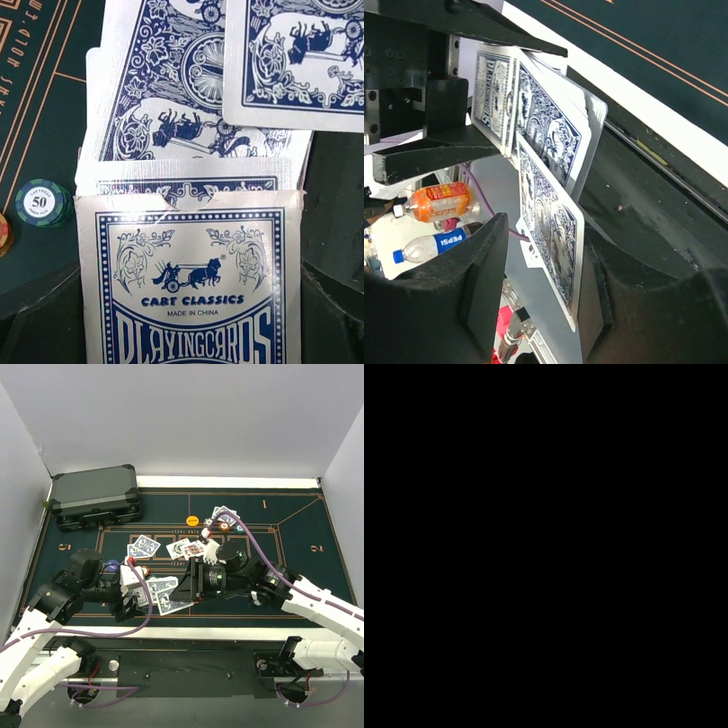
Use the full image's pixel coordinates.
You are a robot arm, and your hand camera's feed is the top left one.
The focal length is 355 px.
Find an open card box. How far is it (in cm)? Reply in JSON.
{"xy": [192, 324], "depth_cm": 10.2}
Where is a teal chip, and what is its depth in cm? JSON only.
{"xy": [39, 203], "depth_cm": 29.7}
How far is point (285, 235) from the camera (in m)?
0.104
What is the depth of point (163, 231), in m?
0.103
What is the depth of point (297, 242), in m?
0.104
